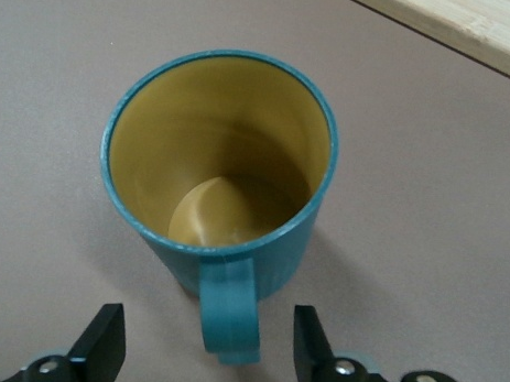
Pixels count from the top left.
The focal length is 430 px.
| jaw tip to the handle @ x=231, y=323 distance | 3.9 centimeters. |
